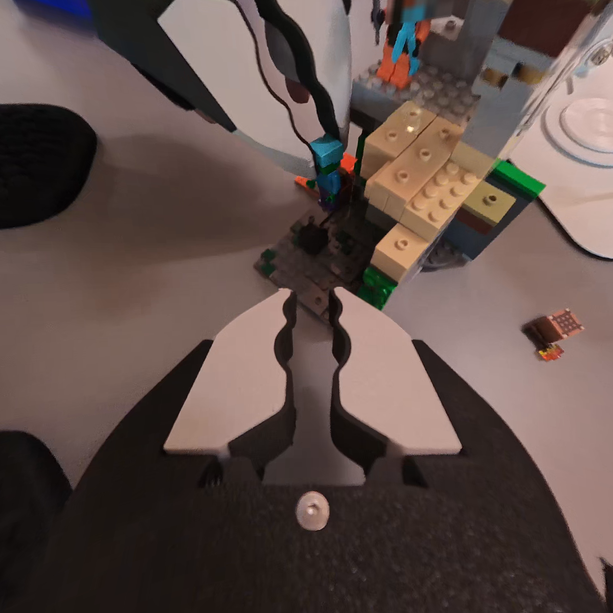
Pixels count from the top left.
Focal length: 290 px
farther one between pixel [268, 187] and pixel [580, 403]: Pixel [268, 187].
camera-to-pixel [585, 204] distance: 8.6 inches.
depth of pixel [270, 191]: 9.5 inches.
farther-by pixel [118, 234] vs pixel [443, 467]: 6.8 inches.
